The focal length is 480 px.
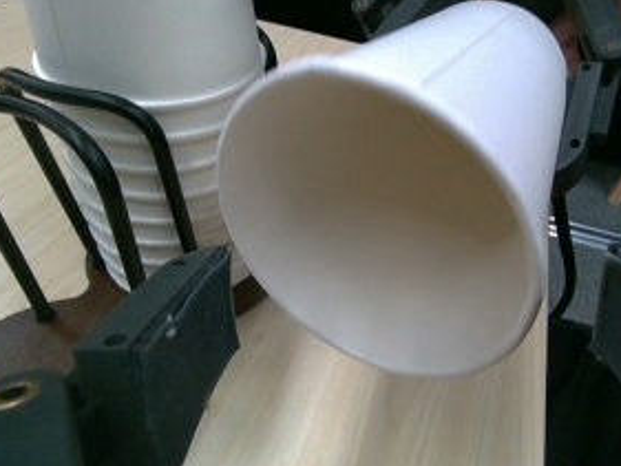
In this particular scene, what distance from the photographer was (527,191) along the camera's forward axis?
7.9cm

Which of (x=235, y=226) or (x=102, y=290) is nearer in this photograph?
(x=235, y=226)

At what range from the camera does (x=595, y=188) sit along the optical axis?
4.982 feet

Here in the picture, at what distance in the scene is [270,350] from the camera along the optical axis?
251 millimetres

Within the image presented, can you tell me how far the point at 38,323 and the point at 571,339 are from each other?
36.4 cm

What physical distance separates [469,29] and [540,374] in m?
0.20

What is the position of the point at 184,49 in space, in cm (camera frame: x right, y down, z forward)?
(-4.3, -6.4, 17.4)

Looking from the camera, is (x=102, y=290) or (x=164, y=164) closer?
(x=164, y=164)

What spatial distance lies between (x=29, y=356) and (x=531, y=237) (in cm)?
23.1

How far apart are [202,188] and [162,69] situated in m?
0.05

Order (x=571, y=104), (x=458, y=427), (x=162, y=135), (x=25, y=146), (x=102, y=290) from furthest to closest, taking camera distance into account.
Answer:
(x=25, y=146) → (x=102, y=290) → (x=458, y=427) → (x=162, y=135) → (x=571, y=104)

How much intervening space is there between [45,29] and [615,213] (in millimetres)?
1650

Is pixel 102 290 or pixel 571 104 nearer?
pixel 571 104

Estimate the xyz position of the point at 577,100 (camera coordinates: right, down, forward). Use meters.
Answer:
(0.085, -0.042, 0.143)

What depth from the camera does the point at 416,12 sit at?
18.3 cm

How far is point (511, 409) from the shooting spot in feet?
0.76

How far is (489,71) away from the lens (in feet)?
0.32

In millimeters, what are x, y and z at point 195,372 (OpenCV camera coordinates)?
(-19, 23, 81)

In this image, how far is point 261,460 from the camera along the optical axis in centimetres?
21.1

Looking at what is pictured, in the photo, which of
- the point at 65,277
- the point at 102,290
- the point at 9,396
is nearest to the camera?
the point at 9,396

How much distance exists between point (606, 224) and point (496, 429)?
4.726 feet

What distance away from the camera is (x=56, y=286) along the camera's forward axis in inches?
10.92

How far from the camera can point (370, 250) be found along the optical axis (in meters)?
0.13
